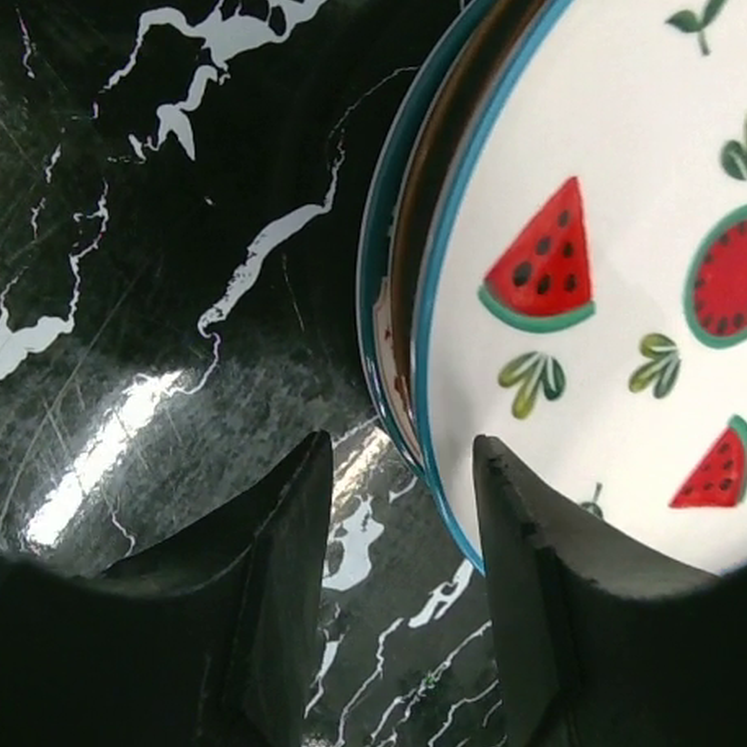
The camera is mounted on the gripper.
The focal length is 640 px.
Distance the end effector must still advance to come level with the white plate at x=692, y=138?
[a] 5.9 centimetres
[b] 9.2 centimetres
[a]

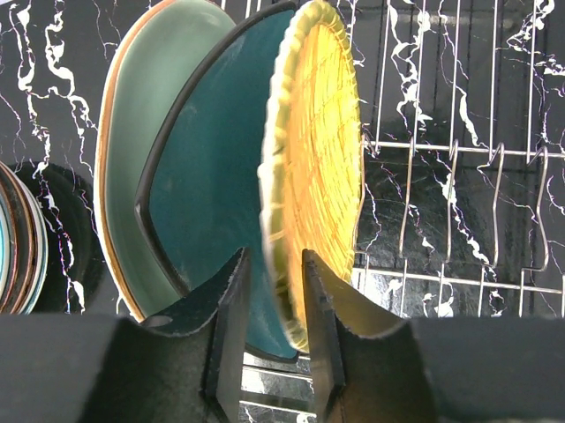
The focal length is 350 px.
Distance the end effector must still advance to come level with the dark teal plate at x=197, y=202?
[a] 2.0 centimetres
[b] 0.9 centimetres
[a]

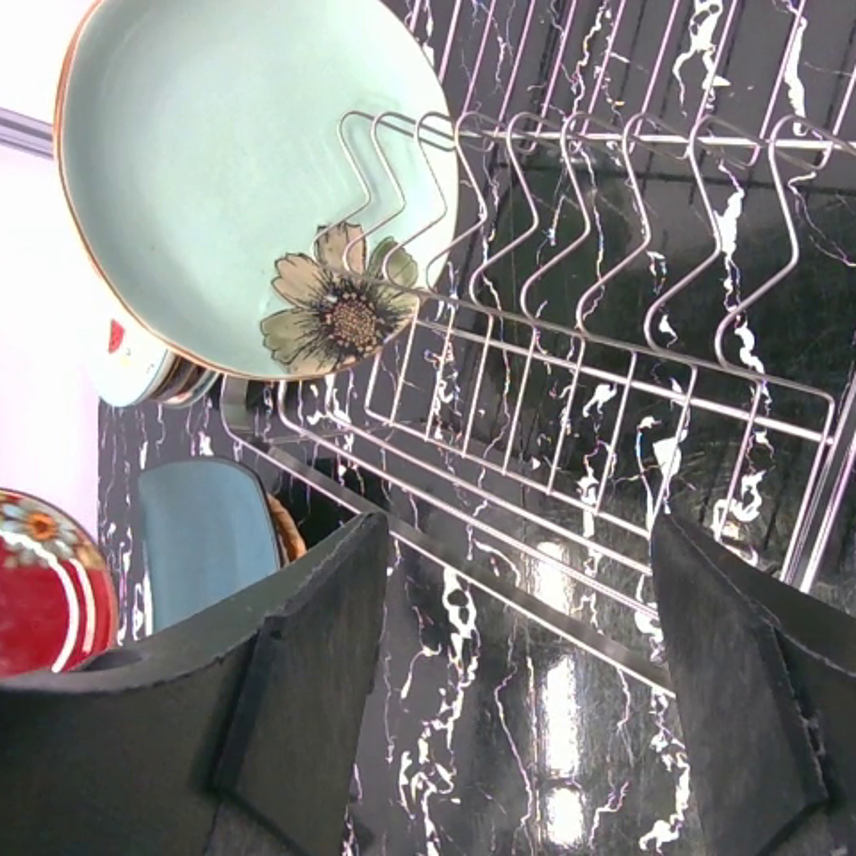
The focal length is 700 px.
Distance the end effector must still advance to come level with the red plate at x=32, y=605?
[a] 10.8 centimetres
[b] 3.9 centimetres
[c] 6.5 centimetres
[a]

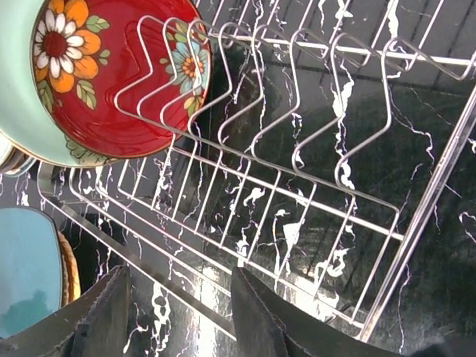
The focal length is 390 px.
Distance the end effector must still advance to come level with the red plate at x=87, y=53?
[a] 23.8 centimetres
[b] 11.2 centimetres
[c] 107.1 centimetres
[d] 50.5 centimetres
[a]

